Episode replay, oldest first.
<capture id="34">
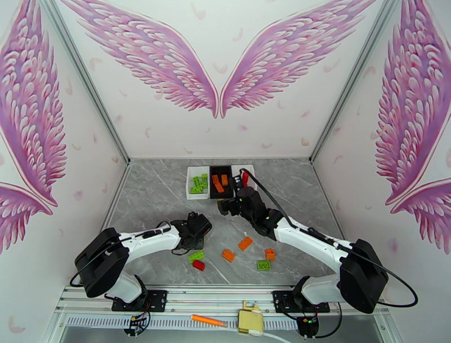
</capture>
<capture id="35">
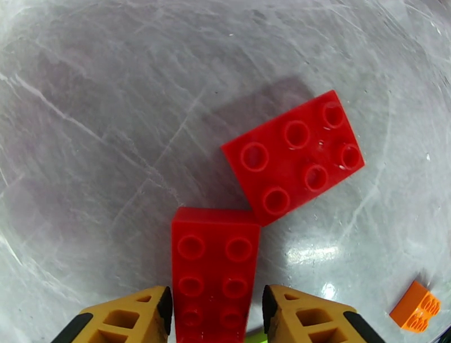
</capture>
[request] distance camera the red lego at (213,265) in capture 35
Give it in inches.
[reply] Roughly 3.2 inches from the viewpoint.
